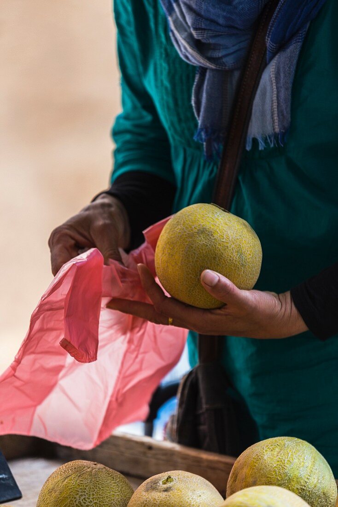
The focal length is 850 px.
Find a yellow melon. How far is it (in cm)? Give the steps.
Position in the image: (206, 251)
Endpoints: (155, 267), (258, 239)
Size in the image = sqrt((258 - 155)^2 + (267 - 239)^2) = 107 px
Real size ≈ 10.0 cm
Distance from the camera = focal length * real size / size in the image = 850 * 10.0 / 107 = 79.4 cm
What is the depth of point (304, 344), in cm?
88.6
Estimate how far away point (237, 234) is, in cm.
80.0
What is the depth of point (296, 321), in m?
0.81
